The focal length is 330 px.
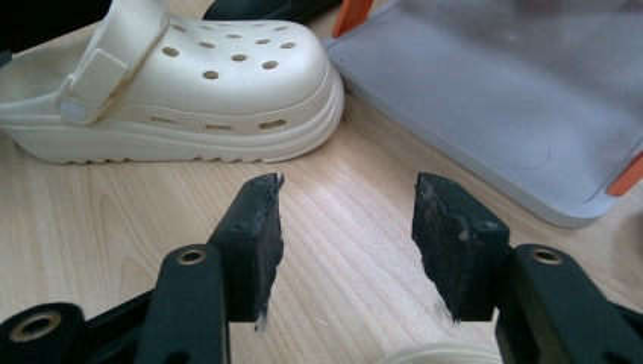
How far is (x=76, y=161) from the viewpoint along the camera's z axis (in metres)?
0.25

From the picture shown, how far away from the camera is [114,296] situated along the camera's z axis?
19.3 cm

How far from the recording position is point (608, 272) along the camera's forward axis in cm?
17.3

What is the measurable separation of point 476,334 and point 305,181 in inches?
5.20

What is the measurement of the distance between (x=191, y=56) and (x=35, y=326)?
6.84 inches

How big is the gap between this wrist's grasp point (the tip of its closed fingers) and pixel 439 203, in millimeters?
35

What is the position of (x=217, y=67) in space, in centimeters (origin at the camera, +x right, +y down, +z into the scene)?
(-6.2, -6.8, 19.7)

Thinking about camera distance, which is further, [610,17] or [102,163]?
[610,17]

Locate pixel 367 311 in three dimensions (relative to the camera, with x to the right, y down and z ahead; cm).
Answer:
(2.5, 6.9, 17.4)

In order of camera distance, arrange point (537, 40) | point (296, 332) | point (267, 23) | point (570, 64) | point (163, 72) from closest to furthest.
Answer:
point (296, 332) < point (163, 72) < point (267, 23) < point (570, 64) < point (537, 40)

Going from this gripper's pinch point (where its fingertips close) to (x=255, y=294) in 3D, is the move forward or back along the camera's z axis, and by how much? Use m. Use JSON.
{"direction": "back", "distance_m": 0.037}

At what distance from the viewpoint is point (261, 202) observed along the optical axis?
84mm

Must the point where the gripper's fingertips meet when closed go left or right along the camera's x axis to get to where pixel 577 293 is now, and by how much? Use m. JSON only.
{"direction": "right", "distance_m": 0.036}

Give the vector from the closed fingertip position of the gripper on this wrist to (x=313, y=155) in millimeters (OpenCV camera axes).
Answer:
(-14, -25, 125)

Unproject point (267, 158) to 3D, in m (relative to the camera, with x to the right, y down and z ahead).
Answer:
(-0.038, -0.016, 0.234)

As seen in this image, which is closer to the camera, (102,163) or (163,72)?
(163,72)

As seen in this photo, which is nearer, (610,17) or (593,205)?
(593,205)

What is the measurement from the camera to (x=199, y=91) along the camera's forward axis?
0.20 m

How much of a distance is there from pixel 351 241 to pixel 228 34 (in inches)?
6.18

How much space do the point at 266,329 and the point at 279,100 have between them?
13.0 centimetres

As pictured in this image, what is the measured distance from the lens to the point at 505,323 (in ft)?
0.23

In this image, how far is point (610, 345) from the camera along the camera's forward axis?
4.8cm

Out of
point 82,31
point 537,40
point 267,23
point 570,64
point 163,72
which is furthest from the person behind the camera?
point 82,31

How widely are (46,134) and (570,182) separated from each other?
1.129 feet

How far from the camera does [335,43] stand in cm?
29.5

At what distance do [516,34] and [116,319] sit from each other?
0.34 m

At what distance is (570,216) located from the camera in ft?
0.59
